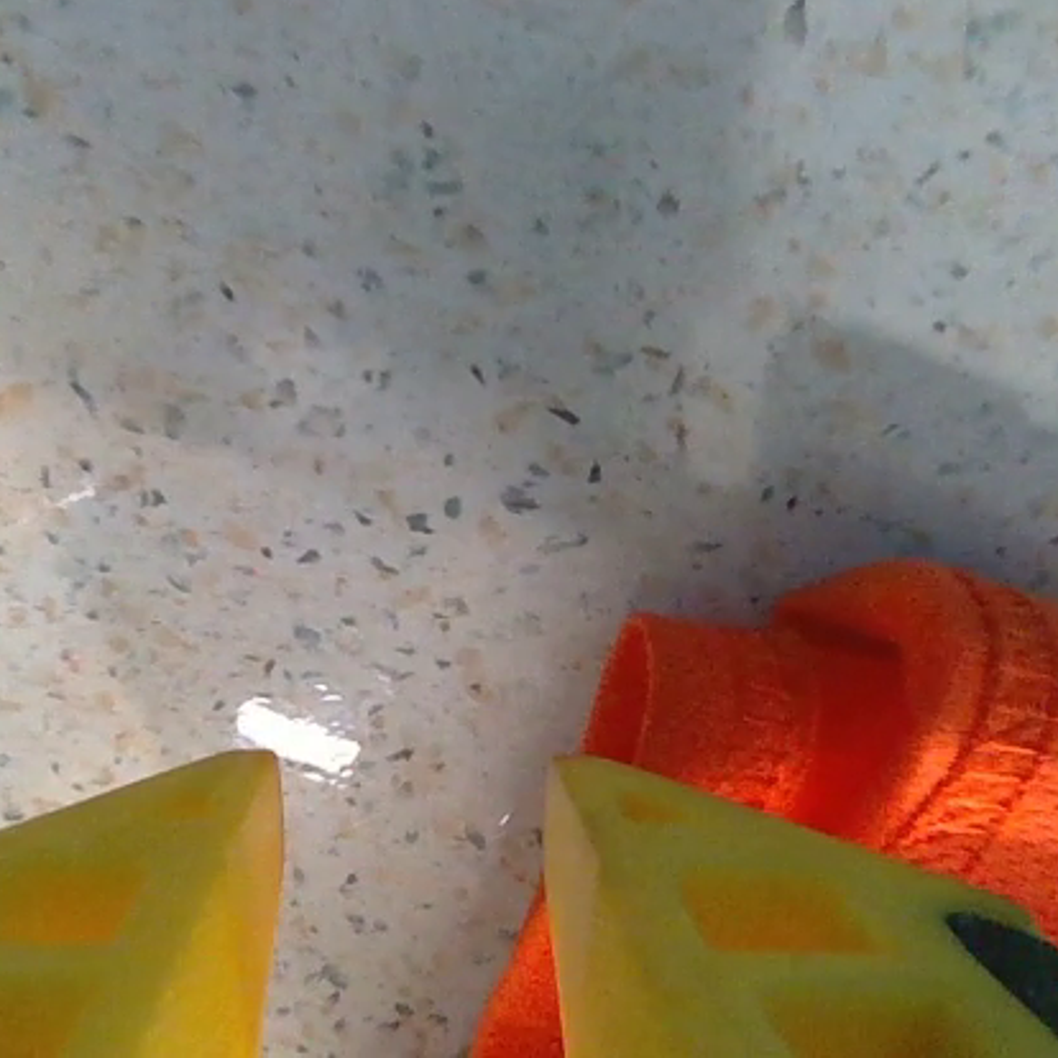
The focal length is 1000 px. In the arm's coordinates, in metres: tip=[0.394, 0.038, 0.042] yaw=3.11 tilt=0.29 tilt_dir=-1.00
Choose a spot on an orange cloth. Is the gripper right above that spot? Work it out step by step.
Orange cloth: at (1005, 739)
Where the gripper would land: (453, 661)
Gap right in the picture ≈ 0.054 m
Gap up in the picture ≈ 0.008 m (measured in the arm's xy plane; from this camera angle, the point appears below the landing spot)
Picture right, in the arm's axes = (cos(yaw), sin(yaw)) = (cos(3.11), sin(3.11)) = (-1.000, 0.032)
Picture up, in the arm's axes = (-sin(yaw), cos(yaw)) = (-0.032, -1.000)
Move = gap right × picture right + gap up × picture up = 0.054 × (-1.000, 0.032) + 0.008 × (-0.032, -1.000) = (-0.054, -0.006) m
Target = tip + move = (0.394, 0.038) + (-0.054, -0.006) = (0.340, 0.032) m
Length of the move = √((-0.054)² + (-0.006)²) = 0.054 m
Lined up (within 0.02 m)? 0.054 ≥ 0.02, so no
